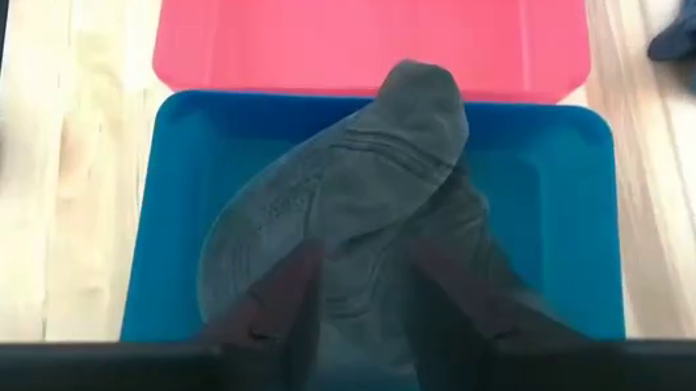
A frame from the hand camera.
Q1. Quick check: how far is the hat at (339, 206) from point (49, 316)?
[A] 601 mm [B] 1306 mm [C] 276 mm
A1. [C] 276 mm

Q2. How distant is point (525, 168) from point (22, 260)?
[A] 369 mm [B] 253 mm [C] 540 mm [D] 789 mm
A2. [A] 369 mm

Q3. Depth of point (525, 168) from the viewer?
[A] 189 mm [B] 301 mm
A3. [B] 301 mm

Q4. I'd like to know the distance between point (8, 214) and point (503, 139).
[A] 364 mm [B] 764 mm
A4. [A] 364 mm

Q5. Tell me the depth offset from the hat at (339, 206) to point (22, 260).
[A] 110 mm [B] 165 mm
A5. [B] 165 mm

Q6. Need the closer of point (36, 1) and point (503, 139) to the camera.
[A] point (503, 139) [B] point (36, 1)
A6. [A] point (503, 139)

